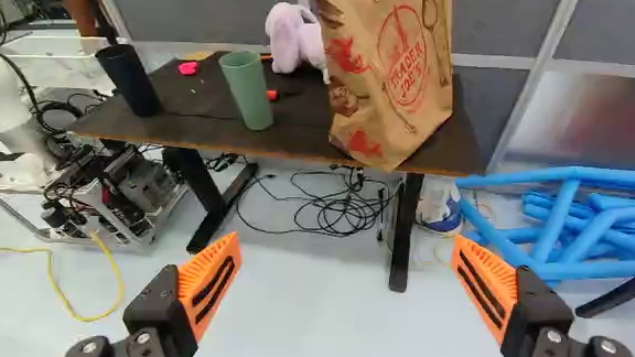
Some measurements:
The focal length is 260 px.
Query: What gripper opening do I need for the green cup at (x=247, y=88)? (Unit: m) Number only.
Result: 0.082
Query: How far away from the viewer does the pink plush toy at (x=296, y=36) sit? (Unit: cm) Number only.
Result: 83.1
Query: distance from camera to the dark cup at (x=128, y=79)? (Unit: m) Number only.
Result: 0.657
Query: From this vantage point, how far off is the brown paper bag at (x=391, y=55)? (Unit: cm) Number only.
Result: 49.9
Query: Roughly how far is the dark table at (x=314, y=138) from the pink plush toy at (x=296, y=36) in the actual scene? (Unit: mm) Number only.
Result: 416
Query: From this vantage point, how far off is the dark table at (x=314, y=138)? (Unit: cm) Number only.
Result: 63.5
